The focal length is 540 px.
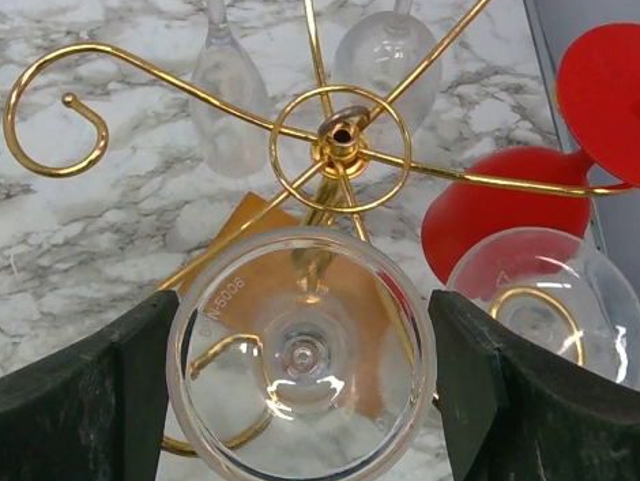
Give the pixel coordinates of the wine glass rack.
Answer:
(341,147)

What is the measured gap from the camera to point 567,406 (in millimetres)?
70

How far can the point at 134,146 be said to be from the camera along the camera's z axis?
55.2 cm

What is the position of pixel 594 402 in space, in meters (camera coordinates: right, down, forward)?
(0.037, 0.022, 0.072)

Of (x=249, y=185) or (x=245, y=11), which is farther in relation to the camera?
(x=245, y=11)

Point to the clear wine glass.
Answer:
[302, 378]

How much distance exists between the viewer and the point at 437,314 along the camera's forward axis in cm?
14.2

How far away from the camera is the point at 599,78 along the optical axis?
0.666 feet

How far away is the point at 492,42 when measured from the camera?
2.022 ft

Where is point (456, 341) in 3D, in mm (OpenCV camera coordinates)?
(31, 23, 122)

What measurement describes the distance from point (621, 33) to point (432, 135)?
0.368m

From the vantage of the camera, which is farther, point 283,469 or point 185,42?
point 185,42

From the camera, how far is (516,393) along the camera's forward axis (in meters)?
0.087

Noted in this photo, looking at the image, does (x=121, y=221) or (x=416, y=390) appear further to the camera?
(x=121, y=221)

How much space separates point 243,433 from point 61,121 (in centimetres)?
51.3

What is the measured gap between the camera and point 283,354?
0.153m

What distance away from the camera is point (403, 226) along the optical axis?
1.791 feet

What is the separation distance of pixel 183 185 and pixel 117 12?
0.733 ft
